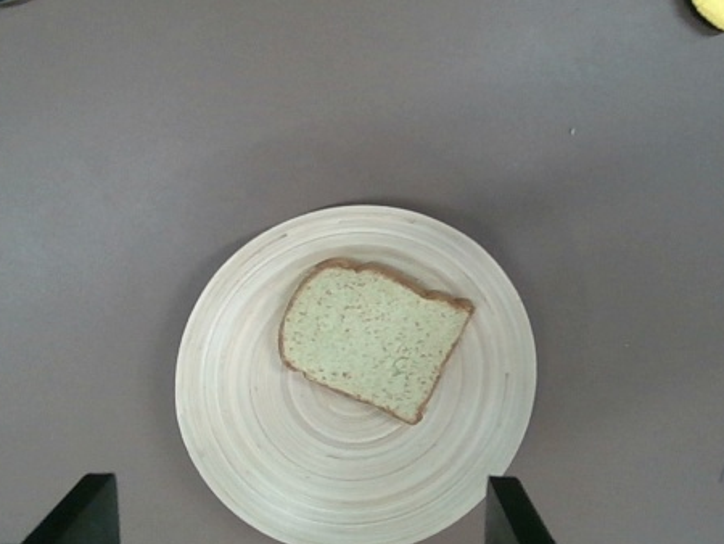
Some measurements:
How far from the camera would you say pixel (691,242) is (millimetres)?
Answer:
roughly 587 millimetres
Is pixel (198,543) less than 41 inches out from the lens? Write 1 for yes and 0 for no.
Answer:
1
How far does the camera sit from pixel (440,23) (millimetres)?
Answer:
roughly 522 millimetres
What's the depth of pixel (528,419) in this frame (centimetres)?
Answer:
roughly 54.4 centimetres
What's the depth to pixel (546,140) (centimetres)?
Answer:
roughly 55.2 centimetres
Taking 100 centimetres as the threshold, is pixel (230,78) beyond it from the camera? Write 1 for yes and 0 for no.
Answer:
0
